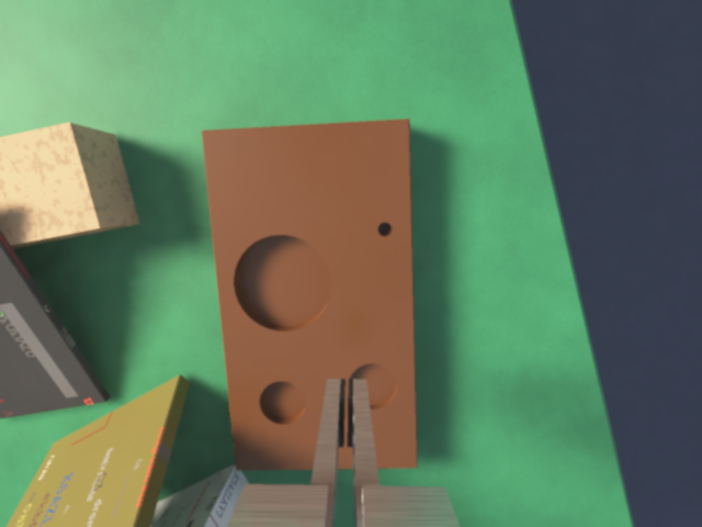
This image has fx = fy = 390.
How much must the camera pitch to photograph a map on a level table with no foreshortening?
Around 9°.
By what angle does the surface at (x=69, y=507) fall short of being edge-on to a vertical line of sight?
Around 23°.
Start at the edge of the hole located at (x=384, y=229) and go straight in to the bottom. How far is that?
Around 0.010 m.
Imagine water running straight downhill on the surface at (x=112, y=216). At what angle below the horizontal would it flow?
Around 90°.
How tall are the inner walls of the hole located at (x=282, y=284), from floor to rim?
Around 0.007 m.
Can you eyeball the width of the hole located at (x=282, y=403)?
Around 0.020 m.
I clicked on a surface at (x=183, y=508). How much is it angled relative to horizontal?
Around 90°.
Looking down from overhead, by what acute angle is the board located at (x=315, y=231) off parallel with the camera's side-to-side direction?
Around 87°.
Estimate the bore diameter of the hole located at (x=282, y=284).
Around 0.040 m.
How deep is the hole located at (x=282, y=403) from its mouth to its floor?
Around 0.005 m.
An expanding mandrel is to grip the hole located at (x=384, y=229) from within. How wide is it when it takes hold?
Around 0.006 m.
